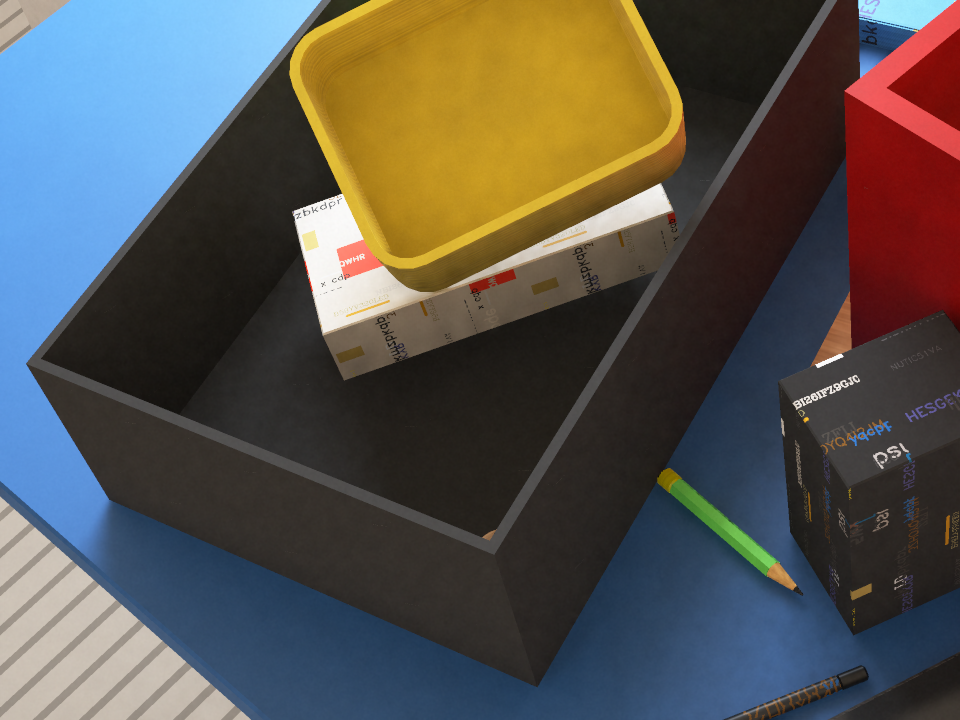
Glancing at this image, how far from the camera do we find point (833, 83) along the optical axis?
0.97 metres

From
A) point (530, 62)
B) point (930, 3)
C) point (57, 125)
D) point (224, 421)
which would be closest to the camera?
point (530, 62)

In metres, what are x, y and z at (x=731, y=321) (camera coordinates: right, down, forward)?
(0.128, -0.020, 0.946)

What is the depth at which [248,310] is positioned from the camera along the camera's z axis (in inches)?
40.36

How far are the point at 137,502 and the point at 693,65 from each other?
0.40 meters

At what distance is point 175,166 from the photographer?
1.12 metres

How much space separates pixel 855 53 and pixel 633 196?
16.9 centimetres

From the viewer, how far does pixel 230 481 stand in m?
0.86

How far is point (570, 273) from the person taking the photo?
0.93 metres

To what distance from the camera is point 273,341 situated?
1017 mm

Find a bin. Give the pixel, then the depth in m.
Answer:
(485, 123), 0.921 m

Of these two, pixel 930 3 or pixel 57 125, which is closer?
pixel 930 3

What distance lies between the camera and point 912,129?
73.8 cm

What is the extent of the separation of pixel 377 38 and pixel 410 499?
23.1 centimetres

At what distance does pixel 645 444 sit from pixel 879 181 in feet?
0.60

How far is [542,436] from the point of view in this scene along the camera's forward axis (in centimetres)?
94.7

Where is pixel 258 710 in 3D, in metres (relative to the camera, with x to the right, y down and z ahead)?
(-0.106, 0.167, 0.884)

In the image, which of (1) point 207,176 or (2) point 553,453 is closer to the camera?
(2) point 553,453
